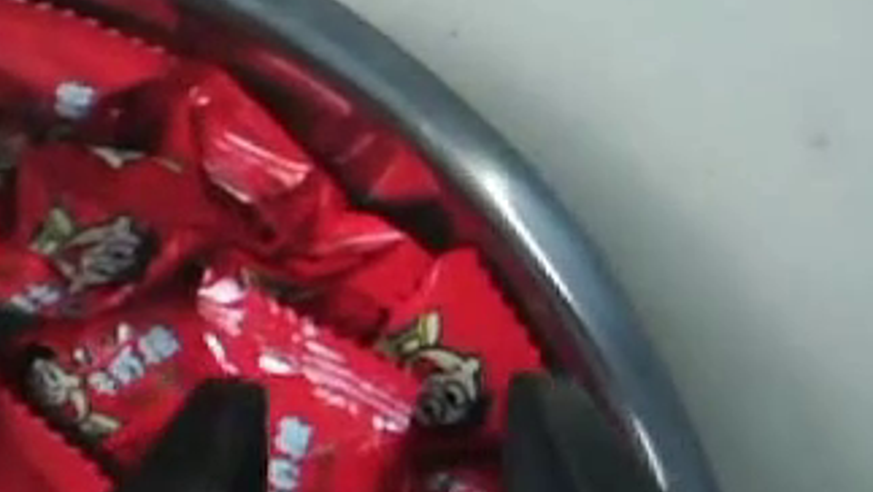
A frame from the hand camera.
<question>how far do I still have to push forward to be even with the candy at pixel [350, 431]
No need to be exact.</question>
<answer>Close to 3 cm.</answer>
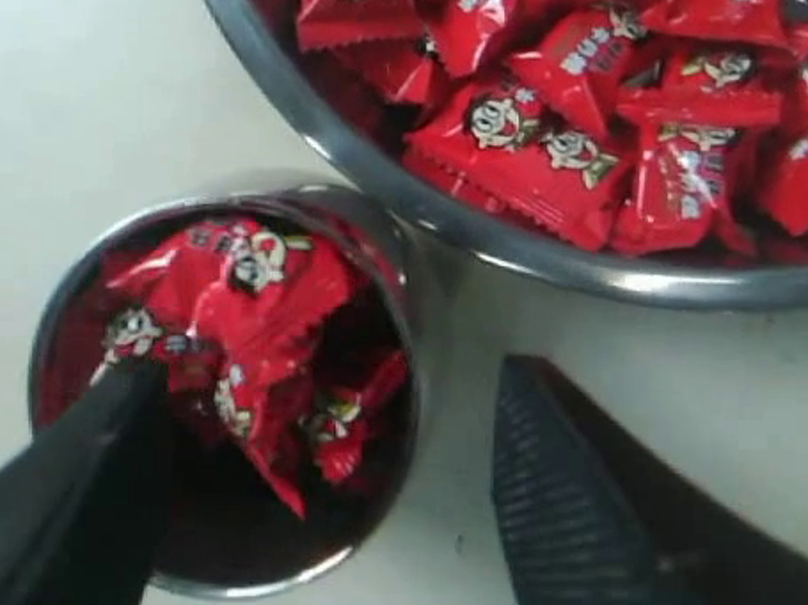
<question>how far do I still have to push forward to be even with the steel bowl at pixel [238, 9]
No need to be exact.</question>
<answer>Close to 8 cm.</answer>
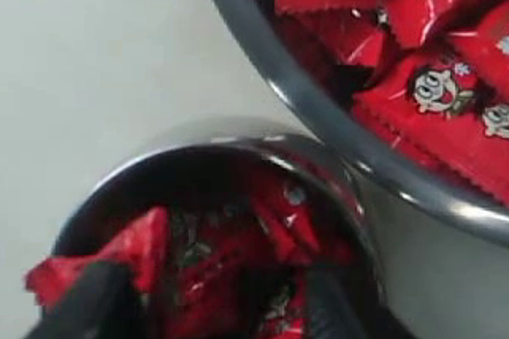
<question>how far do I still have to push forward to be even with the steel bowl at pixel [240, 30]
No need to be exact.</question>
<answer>Close to 8 cm.</answer>
